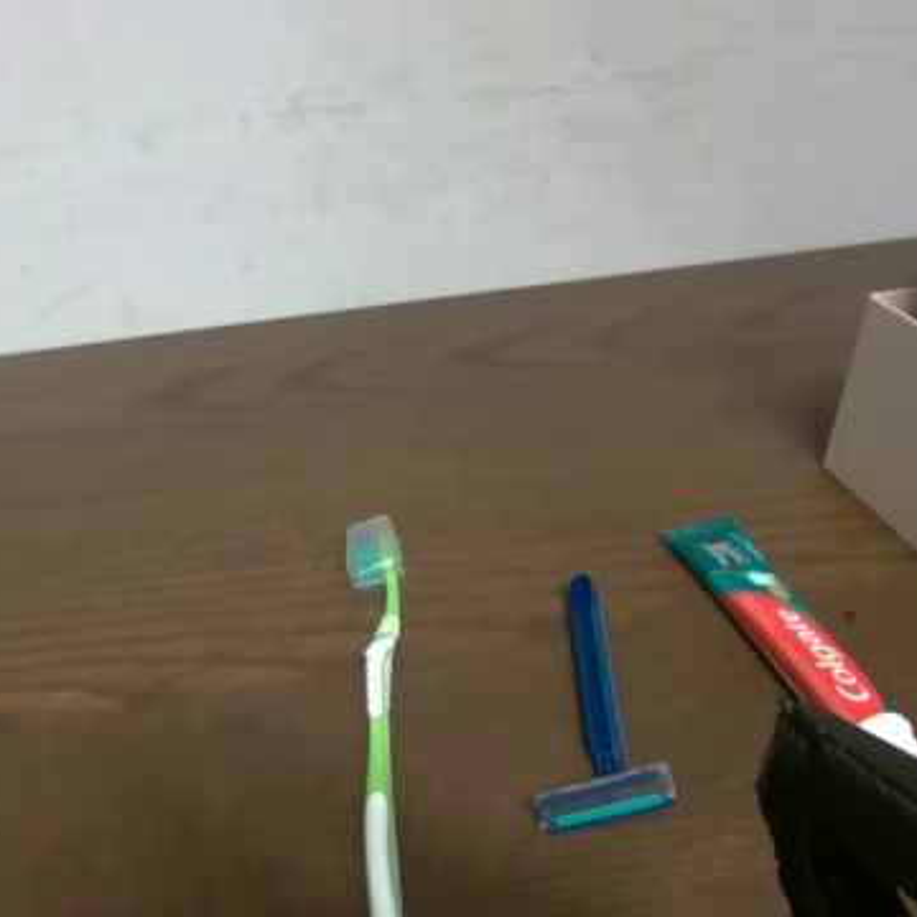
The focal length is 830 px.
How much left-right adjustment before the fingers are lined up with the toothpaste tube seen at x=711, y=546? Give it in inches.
Right 6.0 in.
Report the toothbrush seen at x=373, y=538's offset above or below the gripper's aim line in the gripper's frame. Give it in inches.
Down 4.9 in.
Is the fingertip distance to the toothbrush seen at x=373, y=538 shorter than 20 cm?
No.
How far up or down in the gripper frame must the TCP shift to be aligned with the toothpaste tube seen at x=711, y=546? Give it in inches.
Down 4.5 in.
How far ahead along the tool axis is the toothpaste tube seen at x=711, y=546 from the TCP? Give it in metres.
0.228 m.
